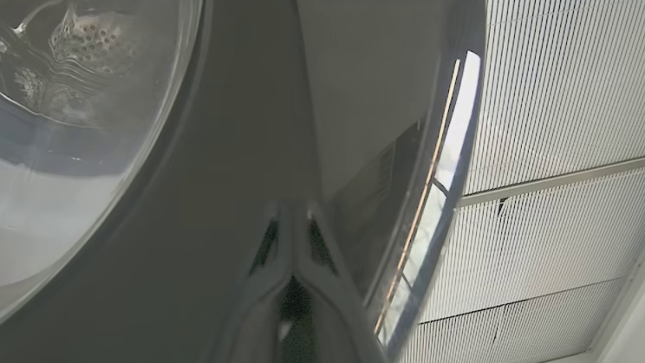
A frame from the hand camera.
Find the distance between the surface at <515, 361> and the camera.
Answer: Approximately 2.98m.
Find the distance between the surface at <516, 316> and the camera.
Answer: Approximately 2.69m.
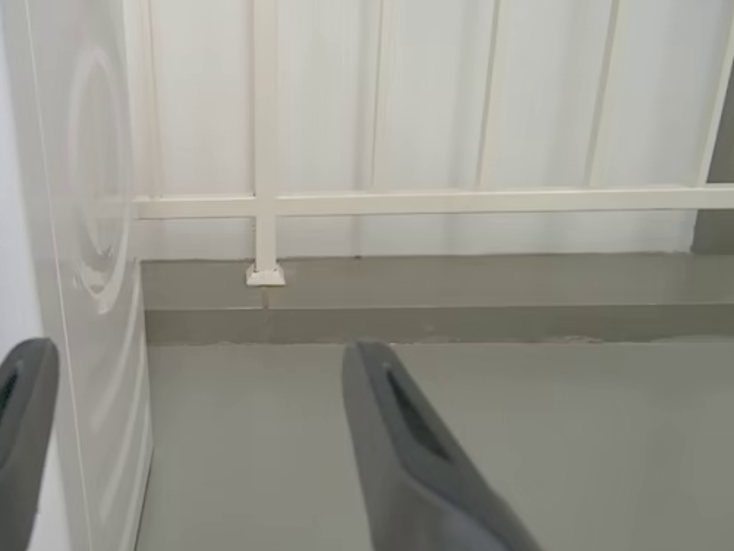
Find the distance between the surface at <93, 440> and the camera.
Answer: Approximately 0.59m.
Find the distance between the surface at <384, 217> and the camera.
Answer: Approximately 1.61m.
